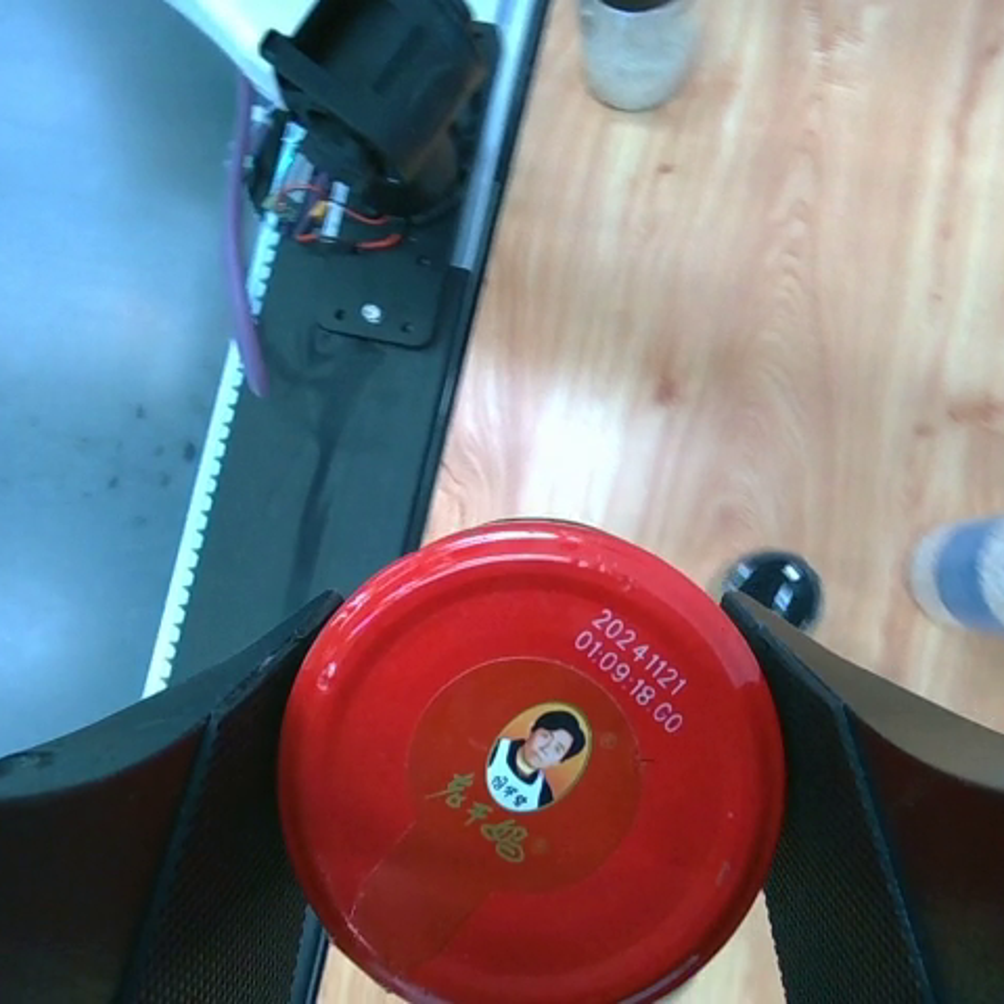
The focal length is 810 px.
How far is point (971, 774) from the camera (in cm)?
6.6
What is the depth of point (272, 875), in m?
0.098
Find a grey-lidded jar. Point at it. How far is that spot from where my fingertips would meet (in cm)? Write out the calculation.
Where the fingertips would meet: at (539, 609), depth ≈ 14.9 cm
Grey-lidded jar: at (641, 42), depth ≈ 42.4 cm
Ahead = object depth - fingertip depth = 42.4 - 14.9 = 27.5 cm
Right of the fingertips ≈ 5.2 cm
Down from the fingertips ≈ -26.1 cm
Distance = √(ahead² + right² + down²) = √(27.5² + 5.2² + (-26.1)²) = 38.3 cm
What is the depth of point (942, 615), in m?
0.408
